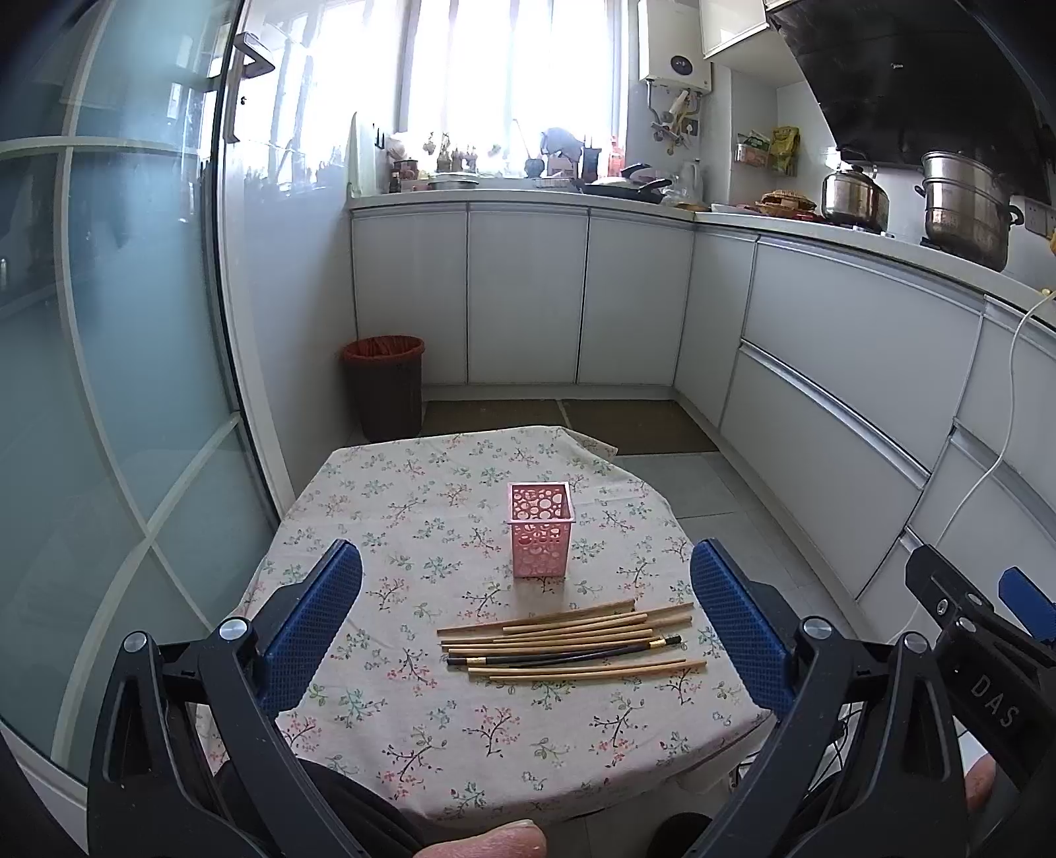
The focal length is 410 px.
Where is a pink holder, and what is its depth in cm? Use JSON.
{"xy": [540, 538], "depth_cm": 45.4}
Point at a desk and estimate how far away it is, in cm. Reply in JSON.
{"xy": [422, 738], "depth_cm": 29.2}
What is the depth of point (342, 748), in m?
0.265
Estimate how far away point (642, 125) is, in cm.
145.6
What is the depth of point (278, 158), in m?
0.591
